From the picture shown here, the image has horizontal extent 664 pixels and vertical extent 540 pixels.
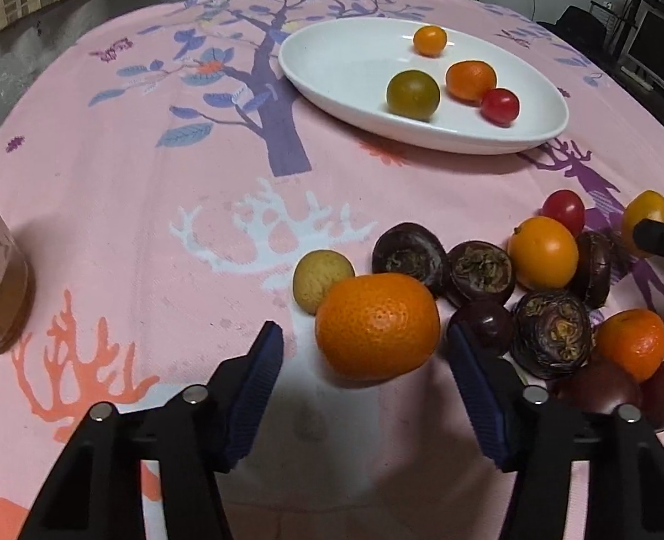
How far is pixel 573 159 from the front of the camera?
22.3cm

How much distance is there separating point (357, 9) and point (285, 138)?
1.071 feet

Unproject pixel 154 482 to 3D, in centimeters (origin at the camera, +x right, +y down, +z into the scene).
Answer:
(-7.2, 8.5, 10.3)

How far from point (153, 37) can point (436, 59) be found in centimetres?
35.4

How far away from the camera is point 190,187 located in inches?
7.24

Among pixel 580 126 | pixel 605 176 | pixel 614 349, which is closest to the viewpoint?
pixel 614 349

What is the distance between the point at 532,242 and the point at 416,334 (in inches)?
3.20

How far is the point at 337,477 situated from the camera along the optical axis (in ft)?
0.36

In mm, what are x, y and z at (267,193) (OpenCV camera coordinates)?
(-37, -42, 185)

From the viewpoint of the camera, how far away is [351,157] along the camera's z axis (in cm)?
20.0

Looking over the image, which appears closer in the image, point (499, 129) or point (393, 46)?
point (499, 129)

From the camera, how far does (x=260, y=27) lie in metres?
0.32

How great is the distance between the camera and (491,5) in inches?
19.88

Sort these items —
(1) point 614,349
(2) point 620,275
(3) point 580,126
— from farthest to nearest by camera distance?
(3) point 580,126
(2) point 620,275
(1) point 614,349

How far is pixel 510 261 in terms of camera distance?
146 mm

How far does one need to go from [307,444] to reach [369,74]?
284mm

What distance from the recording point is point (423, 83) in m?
0.20

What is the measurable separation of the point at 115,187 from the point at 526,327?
24.1 centimetres

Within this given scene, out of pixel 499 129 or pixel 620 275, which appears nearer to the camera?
pixel 620 275

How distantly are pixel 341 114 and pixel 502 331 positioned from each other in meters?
0.15

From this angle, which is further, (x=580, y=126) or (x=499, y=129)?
(x=580, y=126)

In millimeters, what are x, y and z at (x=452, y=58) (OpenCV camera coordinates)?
(126, -227, 297)

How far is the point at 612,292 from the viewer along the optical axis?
0.16 m
